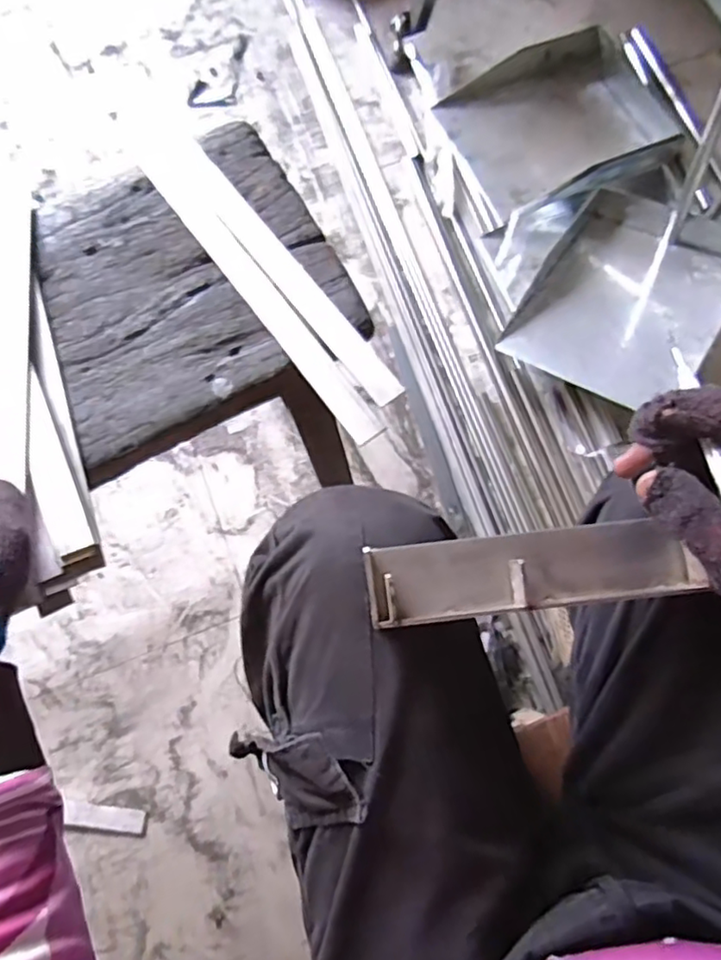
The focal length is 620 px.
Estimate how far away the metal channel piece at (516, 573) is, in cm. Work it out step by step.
Endpoints: (368, 590), (692, 555)
True span ≈ 18.6 cm
Apparent span = sqrt((692 - 368)^2 + (590 - 555)^2) = 326 px
Depth = focal length * true span / apparent span = 620 * 18.6 / 326 = 35.4 cm
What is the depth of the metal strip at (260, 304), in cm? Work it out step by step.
Endpoints: (150, 151), (372, 440)
True span ≈ 29.8 cm
Apparent span = sqrt((372 - 150)^2 + (440 - 151)^2) = 364 px
Depth = focal length * true span / apparent span = 620 * 29.8 / 364 = 50.8 cm
